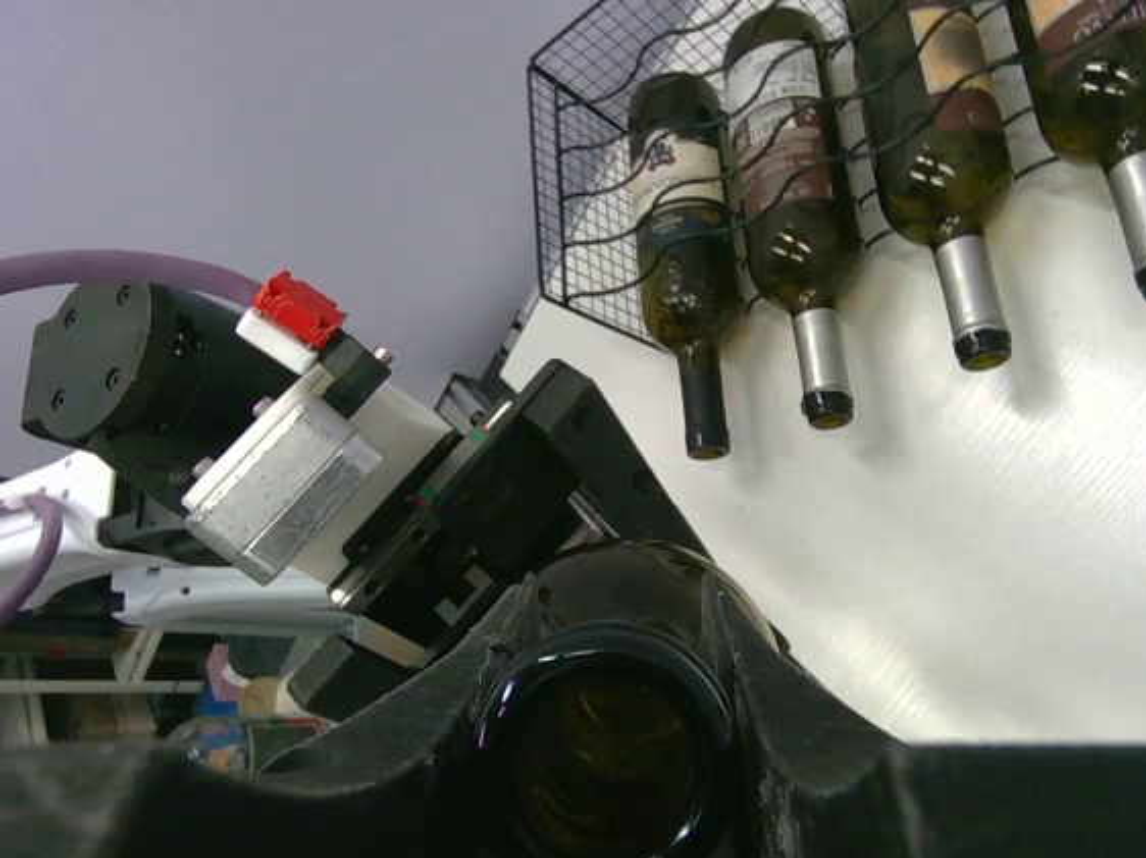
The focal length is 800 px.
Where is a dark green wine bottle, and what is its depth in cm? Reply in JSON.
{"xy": [945, 178], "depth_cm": 43.4}
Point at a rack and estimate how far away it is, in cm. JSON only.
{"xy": [586, 72], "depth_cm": 72.3}
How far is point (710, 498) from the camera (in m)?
0.589
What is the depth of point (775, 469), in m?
0.557
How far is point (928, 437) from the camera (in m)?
0.489
